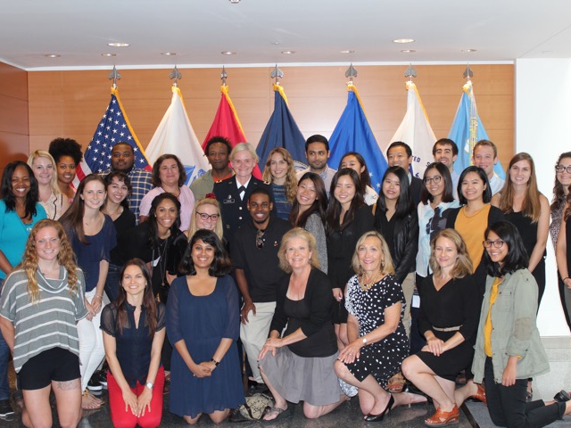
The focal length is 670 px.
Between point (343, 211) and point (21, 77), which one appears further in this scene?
point (21, 77)

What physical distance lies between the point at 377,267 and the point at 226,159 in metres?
1.79

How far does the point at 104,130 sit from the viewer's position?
253 inches

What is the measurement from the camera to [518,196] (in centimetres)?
470

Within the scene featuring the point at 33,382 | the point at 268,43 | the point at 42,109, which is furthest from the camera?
the point at 42,109

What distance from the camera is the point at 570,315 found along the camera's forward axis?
4427 mm

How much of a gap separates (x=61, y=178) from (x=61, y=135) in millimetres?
1298

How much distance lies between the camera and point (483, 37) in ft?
17.7

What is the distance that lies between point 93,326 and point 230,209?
4.30 ft

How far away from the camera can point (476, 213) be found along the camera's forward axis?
179 inches

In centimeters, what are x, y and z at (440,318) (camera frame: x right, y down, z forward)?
(97, 66, 422)

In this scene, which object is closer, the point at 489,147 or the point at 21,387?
the point at 21,387

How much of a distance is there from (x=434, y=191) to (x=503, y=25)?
140 cm

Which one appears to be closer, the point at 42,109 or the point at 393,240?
the point at 393,240

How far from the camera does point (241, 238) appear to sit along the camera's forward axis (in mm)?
4669

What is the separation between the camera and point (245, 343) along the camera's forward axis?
4.68m

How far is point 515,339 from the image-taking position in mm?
3943

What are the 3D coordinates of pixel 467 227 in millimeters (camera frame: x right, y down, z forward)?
(1236, 94, 4562)

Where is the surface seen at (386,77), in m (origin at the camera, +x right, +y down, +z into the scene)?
(1.00, -1.35, 6.61)

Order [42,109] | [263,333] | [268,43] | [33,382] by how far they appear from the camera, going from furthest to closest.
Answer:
1. [42,109]
2. [268,43]
3. [263,333]
4. [33,382]

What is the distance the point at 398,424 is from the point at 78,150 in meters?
3.90

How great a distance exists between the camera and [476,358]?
4.16 meters

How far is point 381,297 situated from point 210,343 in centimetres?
113
